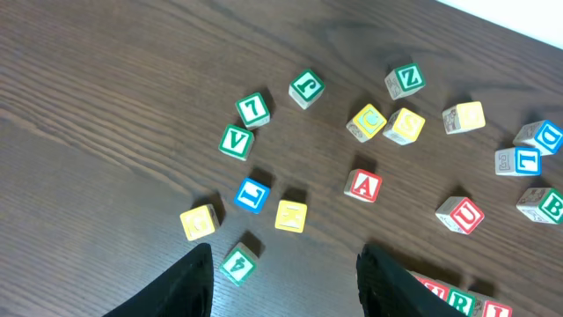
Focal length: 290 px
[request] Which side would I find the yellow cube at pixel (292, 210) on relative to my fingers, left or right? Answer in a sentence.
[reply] The yellow cube at pixel (292, 210) is positioned to the gripper's right.
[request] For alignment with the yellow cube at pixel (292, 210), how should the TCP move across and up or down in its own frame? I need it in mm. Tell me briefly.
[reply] Shift 10 mm to the right and 113 mm down.
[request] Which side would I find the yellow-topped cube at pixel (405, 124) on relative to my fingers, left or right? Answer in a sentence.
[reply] The yellow-topped cube at pixel (405, 124) is positioned to the gripper's right.
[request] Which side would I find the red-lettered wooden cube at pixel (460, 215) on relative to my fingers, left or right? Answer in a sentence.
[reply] The red-lettered wooden cube at pixel (460, 215) is positioned to the gripper's right.
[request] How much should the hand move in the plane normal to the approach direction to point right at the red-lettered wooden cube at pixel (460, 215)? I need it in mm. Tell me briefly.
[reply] Move 196 mm to the right and 122 mm down.
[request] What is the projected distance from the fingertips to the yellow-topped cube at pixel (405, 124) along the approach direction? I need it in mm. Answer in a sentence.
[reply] Looking down the gripper's axis, the fingertips are behind the yellow-topped cube at pixel (405, 124) by 235 mm.
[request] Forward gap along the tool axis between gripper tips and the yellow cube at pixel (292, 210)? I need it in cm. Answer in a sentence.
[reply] Measured along the approach axis, the fingertips are short of the yellow cube at pixel (292, 210) by 18.0 cm.
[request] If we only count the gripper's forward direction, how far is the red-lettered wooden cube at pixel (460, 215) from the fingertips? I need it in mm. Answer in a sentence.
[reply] To be level with the red-lettered wooden cube at pixel (460, 215), the gripper must still advance 184 mm.
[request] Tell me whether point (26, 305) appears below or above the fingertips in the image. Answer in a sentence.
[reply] Point (26, 305) appears below the fingertips in the image.
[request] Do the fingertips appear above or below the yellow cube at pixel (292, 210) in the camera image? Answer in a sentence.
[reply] In the camera image, the fingertips are below the yellow cube at pixel (292, 210).
